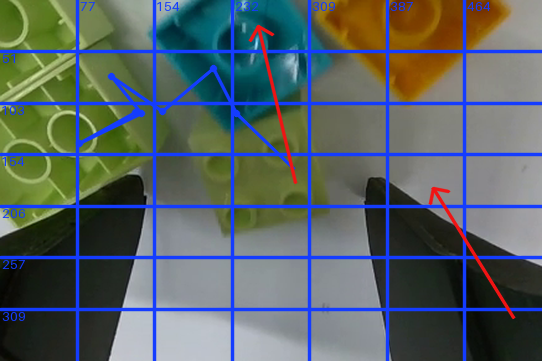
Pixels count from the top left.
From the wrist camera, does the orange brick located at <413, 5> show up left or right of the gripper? right
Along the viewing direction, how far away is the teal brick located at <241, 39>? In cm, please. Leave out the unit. 11.7
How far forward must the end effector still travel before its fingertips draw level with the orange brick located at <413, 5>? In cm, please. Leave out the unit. 1.3
